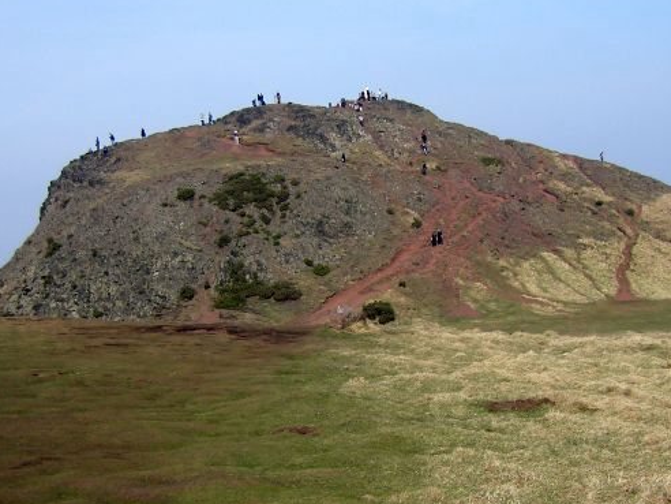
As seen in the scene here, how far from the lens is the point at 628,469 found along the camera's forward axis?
3132cm

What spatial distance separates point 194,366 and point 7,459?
903 inches

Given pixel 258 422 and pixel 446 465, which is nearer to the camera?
pixel 446 465

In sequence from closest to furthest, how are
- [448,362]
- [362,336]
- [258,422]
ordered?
[258,422] → [448,362] → [362,336]

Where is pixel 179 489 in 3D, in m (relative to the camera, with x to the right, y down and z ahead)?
(-6.38, 9.72, 29.77)

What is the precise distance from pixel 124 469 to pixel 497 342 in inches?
1662

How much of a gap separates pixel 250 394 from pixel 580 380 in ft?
73.8

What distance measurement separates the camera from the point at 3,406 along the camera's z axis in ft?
136

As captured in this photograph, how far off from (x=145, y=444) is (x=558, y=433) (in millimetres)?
21432

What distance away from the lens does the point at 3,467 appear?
3188 cm

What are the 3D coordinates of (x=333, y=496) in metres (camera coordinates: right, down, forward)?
(-0.08, 9.93, 29.28)

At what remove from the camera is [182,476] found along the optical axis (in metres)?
31.5

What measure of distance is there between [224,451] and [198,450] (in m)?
1.30

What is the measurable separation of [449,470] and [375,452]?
14.9ft

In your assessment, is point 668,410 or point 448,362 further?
point 448,362

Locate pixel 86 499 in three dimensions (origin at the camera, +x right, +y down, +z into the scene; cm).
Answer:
(-971, 966, 2859)

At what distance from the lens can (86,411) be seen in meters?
41.8

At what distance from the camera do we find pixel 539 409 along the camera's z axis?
43.2 m

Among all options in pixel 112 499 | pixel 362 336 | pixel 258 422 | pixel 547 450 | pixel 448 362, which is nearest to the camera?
pixel 112 499

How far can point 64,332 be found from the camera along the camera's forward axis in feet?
217

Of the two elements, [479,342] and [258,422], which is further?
[479,342]

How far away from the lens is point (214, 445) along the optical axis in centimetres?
3666

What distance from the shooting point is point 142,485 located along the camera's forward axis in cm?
3025
